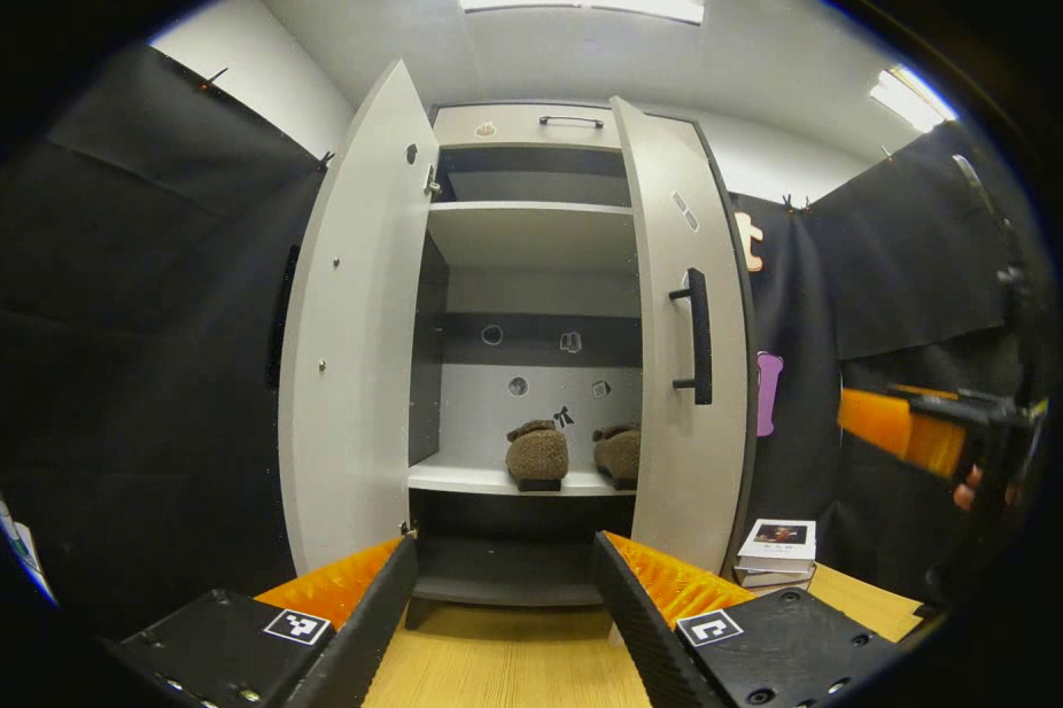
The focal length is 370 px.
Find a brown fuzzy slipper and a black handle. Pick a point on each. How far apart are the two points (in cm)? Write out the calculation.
Brown fuzzy slipper: at (538, 443), depth ~ 43.0 cm
Black handle: at (707, 394), depth ~ 33.3 cm
Offset in the image plane ~ 18.0 cm
Depth offset = 43.0 - 33.3 = 9.7 cm
Straight-line distance = sqrt(offset in the image plane**2 + depth offset**2) = sqrt(18.0**2 + 9.7**2) = 20.4 cm
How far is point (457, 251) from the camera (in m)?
0.703
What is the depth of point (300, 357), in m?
0.243
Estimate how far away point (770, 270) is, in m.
0.885
